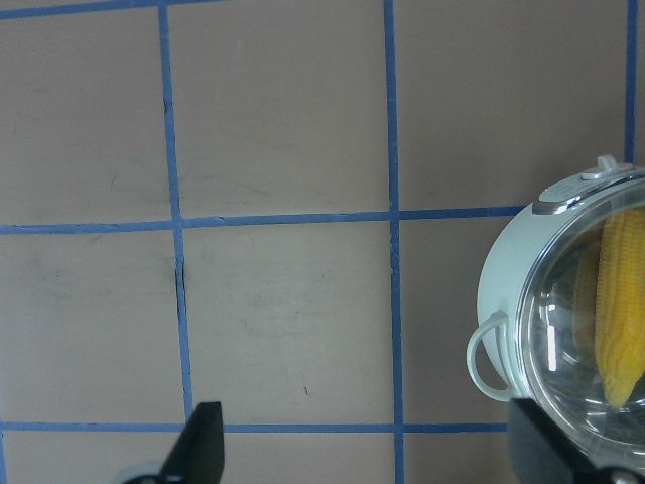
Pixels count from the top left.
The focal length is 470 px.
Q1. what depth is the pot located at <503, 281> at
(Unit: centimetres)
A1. About 39.8 centimetres

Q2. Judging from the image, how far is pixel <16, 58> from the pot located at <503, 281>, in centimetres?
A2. About 56.1 centimetres

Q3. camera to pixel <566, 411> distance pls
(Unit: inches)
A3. About 14.9 inches

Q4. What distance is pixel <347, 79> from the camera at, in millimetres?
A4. About 489 millimetres

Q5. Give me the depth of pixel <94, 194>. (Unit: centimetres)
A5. About 52.2 centimetres

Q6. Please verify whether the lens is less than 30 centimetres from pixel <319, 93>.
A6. No

